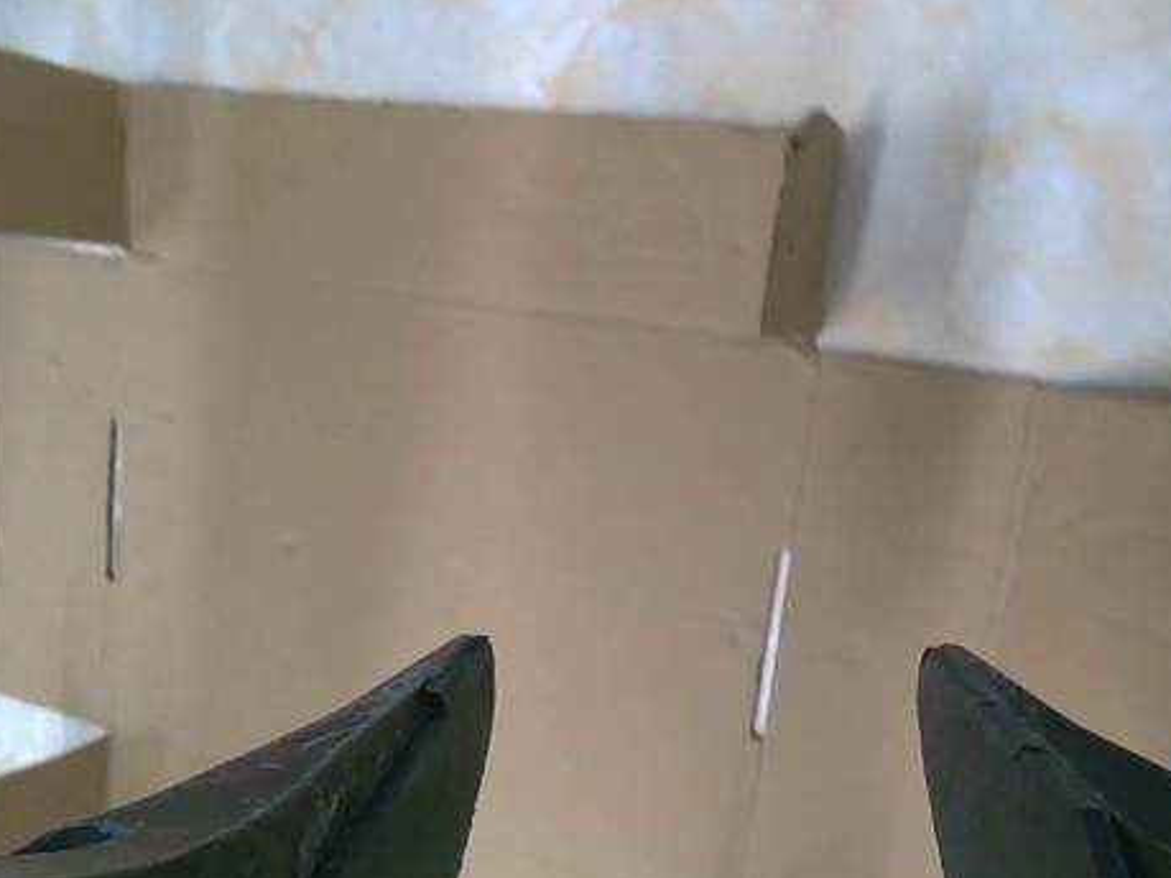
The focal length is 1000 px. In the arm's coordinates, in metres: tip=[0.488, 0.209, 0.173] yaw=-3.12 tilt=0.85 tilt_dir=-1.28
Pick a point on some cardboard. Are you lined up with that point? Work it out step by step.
Cardboard: at (417, 373)
Spot straight below the gripper: (848, 570)
Offset right in the image: about -0.143 m
Offset up in the image: about 0.060 m
Image right, in the arm's axes = (cos(yaw), sin(yaw)) = (cos(-3.12), sin(-3.12)) = (-1.000, -0.022)
Image up, in the arm's axes = (-sin(yaw), cos(yaw)) = (0.022, -1.000)
Move = offset right * image right + offset up * image up = -0.143 * (-1.000, -0.022) + 0.060 * (0.022, -1.000) = (0.144, -0.057) m
Goal = tip + move = (0.488, 0.209) + (0.144, -0.057) = (0.632, 0.152) m
Length of the move = sqrt(0.144^2 + (-0.057)^2) = 0.155 m
Lined up (within 0.02 m)? 0.155 >= 0.02, so no
